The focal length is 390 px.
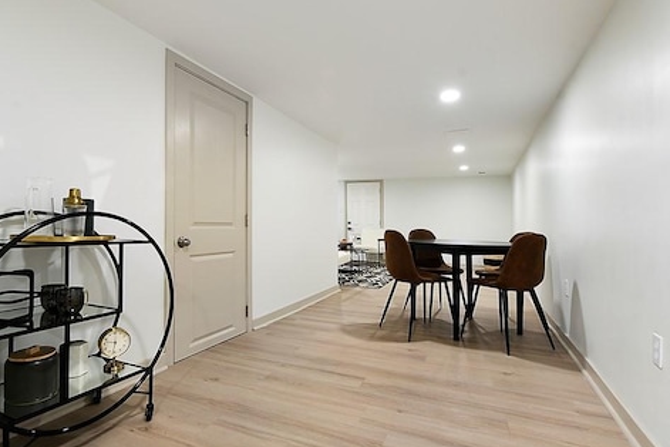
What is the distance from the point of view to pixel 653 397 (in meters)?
1.68

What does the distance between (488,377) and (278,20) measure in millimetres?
2575

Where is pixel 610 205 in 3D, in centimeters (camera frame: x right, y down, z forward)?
(148, -10, 217)

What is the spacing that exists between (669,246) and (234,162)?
2.86 metres

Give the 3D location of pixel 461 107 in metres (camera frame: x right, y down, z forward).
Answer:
(1.29, -1.20, 4.03)

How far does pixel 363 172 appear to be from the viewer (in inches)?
360

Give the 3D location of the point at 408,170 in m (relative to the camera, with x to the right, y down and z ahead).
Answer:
(1.62, -1.20, 8.72)

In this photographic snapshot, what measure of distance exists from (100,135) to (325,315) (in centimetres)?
290

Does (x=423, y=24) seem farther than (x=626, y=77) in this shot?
Yes

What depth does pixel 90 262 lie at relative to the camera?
2.06 metres

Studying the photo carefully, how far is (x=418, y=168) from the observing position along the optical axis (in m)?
8.50

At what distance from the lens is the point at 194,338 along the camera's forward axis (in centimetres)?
288

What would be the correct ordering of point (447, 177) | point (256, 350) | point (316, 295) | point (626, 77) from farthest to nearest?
point (447, 177) → point (316, 295) → point (256, 350) → point (626, 77)

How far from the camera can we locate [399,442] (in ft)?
5.94

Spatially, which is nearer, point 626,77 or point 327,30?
point 626,77

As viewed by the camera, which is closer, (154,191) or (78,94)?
(78,94)

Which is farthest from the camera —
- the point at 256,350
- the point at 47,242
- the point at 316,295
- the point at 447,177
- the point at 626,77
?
the point at 447,177

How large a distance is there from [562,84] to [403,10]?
1989 millimetres

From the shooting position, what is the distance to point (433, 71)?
309 cm

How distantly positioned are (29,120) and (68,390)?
1243 mm

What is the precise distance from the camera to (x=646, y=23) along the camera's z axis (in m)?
1.73

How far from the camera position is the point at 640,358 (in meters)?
1.83

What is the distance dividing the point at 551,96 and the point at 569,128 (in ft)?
2.35
